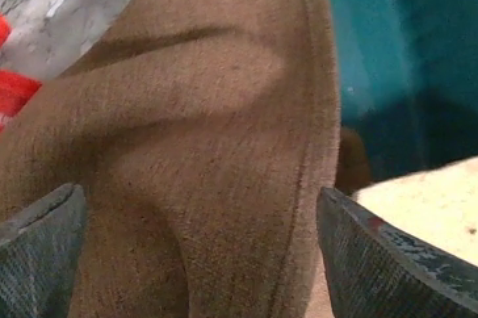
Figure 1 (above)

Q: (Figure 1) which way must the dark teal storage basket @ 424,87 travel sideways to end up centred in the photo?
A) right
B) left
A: B
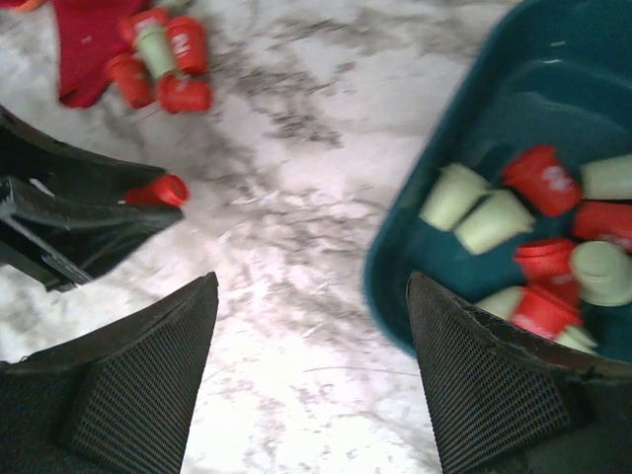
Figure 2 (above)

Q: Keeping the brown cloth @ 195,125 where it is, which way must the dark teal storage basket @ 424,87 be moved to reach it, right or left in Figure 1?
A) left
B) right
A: A
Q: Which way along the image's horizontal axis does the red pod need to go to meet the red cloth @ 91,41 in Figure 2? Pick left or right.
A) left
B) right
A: A
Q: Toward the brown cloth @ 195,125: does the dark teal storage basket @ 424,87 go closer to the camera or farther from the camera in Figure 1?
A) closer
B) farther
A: A
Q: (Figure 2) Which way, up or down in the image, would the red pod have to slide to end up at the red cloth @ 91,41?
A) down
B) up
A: B
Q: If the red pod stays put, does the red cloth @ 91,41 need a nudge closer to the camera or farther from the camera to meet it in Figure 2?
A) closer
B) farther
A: A
